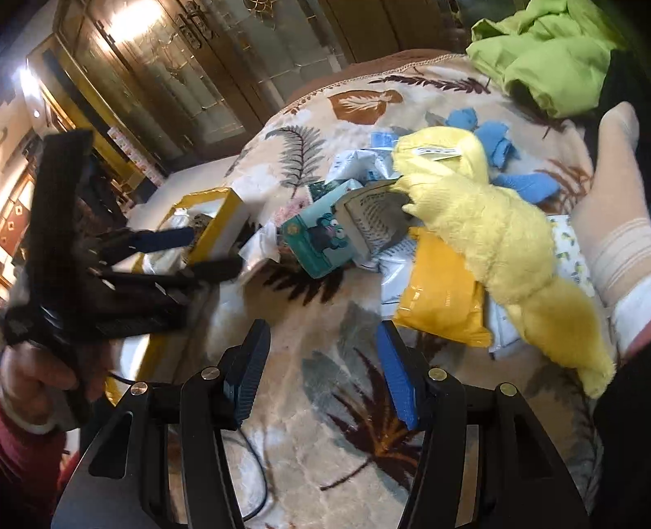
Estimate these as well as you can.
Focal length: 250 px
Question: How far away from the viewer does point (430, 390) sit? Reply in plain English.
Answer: Maybe 0.07 m.

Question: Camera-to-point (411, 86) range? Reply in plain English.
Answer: The camera is 0.35 m from point (411, 86).

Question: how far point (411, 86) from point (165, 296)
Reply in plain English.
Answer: Around 0.47 m, point to point.

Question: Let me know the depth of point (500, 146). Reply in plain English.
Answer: Point (500, 146) sits about 0.19 m away.

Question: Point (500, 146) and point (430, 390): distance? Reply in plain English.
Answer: roughly 0.25 m

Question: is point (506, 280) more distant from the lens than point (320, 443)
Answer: no

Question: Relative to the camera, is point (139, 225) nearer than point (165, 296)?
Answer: no

